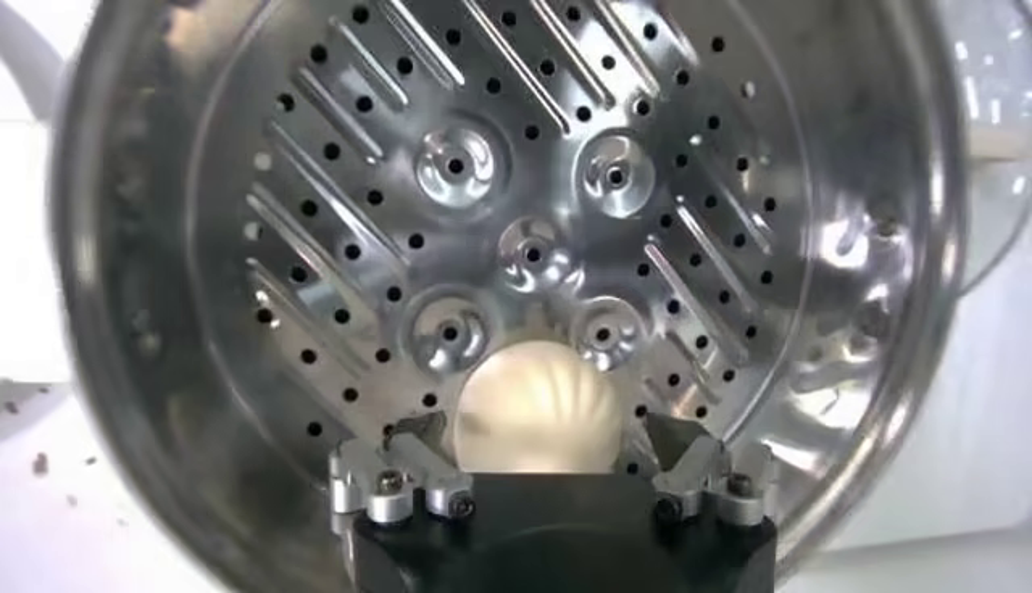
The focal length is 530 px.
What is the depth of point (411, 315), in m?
0.243
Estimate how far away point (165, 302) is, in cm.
19.7
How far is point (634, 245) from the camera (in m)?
0.256
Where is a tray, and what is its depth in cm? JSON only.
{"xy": [516, 163], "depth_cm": 24.0}
